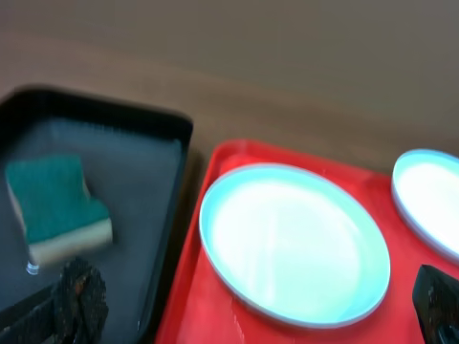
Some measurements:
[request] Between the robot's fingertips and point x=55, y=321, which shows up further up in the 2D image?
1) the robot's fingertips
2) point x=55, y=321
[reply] 1) the robot's fingertips
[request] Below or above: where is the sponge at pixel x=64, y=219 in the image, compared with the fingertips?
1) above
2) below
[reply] 1) above
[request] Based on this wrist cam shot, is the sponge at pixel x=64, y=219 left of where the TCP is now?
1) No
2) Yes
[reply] 2) Yes
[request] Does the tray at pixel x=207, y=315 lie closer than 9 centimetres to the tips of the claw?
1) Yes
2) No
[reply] 2) No
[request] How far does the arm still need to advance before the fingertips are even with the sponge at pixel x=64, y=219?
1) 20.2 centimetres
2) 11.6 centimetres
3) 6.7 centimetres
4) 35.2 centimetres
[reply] 2) 11.6 centimetres
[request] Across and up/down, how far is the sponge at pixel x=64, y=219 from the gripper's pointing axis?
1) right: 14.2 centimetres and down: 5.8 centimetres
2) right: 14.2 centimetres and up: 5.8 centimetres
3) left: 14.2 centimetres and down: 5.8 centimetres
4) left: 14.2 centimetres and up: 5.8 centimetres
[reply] 3) left: 14.2 centimetres and down: 5.8 centimetres
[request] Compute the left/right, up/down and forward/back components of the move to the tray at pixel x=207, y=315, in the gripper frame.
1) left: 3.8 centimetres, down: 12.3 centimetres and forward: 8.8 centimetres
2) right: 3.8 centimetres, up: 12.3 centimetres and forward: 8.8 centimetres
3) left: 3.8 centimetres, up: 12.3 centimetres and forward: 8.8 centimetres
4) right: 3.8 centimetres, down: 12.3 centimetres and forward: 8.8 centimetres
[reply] 1) left: 3.8 centimetres, down: 12.3 centimetres and forward: 8.8 centimetres
